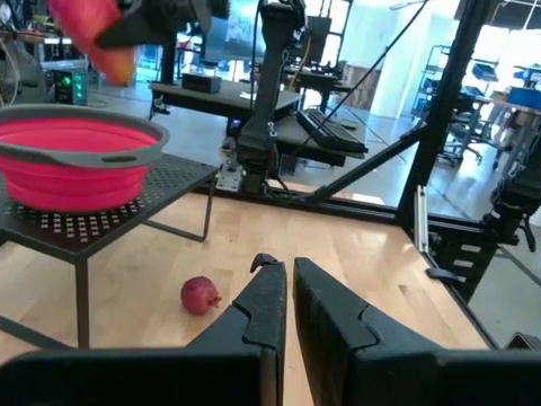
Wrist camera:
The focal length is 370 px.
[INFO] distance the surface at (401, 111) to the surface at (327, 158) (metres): 4.25
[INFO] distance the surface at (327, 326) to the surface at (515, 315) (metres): 2.53
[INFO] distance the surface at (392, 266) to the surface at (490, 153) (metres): 4.73
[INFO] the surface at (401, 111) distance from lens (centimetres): 500
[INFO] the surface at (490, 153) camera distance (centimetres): 463
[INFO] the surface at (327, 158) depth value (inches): 48
